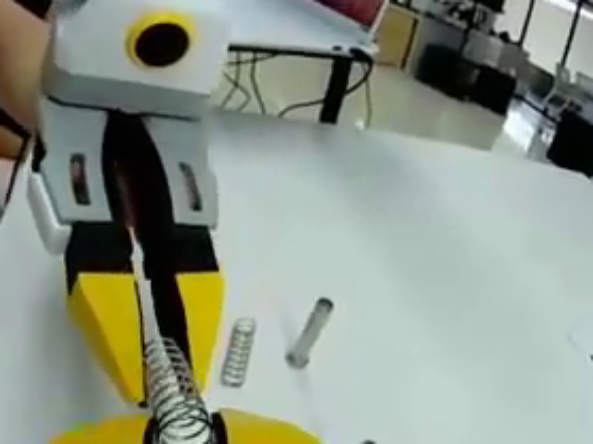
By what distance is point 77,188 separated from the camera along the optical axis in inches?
6.40

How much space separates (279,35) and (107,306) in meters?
0.459

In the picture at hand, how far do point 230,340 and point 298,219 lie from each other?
0.186 meters

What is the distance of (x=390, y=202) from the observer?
1.815 feet

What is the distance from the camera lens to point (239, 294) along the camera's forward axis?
349 mm

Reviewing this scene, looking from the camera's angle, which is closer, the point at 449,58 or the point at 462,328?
the point at 462,328

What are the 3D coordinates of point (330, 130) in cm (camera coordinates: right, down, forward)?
(5.7, -14.2, 70.6)

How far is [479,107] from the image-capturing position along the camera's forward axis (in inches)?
182.51

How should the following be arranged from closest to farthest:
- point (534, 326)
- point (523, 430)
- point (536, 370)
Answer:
point (523, 430) < point (536, 370) < point (534, 326)

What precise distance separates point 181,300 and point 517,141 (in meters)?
4.602

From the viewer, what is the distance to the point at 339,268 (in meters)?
0.415

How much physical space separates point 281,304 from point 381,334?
8.6 centimetres

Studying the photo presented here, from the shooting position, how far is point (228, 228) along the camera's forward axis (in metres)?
0.417

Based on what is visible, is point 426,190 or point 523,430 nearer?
point 523,430

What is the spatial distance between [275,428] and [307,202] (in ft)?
1.330

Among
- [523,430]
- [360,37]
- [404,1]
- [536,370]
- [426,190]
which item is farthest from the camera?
[404,1]

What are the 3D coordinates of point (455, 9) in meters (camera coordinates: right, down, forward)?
(1.929, -2.293, 4.482)

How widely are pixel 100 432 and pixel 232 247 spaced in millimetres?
309

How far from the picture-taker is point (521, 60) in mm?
4534

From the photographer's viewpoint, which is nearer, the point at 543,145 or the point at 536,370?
the point at 536,370

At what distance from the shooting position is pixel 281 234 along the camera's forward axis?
0.434 m

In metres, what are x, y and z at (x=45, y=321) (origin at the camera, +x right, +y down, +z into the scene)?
(-0.166, 0.069, 0.266)

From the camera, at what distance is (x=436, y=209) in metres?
0.580
